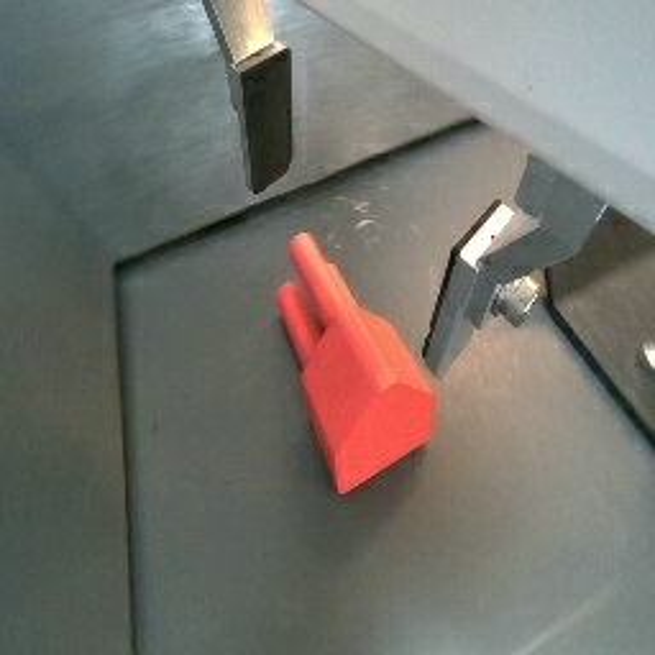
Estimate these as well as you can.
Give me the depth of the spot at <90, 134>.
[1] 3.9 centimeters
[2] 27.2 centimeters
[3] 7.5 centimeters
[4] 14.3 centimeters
2
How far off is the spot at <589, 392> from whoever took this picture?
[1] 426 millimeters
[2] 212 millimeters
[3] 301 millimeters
2
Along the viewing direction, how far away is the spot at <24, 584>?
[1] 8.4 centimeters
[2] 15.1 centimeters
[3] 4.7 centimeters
2
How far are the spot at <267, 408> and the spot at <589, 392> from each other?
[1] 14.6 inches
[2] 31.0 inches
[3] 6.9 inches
3
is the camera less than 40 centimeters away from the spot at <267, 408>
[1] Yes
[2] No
1
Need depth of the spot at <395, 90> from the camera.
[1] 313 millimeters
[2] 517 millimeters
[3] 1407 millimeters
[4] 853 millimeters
1
